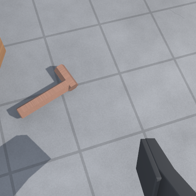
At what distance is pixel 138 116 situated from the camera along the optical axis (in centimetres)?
17.3

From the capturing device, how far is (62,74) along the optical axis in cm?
16.8

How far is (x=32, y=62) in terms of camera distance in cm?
17.7

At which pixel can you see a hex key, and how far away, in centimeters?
(50,93), 16.2 centimeters

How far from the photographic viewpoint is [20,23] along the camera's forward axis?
18.8 centimetres

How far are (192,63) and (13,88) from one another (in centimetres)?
14.2

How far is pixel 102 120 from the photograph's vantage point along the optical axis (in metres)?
0.168

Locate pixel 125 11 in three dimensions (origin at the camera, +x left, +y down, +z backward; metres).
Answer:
(-0.023, -0.075, -0.205)

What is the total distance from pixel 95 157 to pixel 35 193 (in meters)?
0.045

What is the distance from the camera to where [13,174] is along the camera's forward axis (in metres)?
0.148

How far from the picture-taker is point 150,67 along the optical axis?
18.9 centimetres

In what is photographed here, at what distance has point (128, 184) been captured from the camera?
0.156m

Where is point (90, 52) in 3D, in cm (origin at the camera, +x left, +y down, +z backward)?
(0.6, -3.7, -18.7)

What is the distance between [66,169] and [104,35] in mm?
109
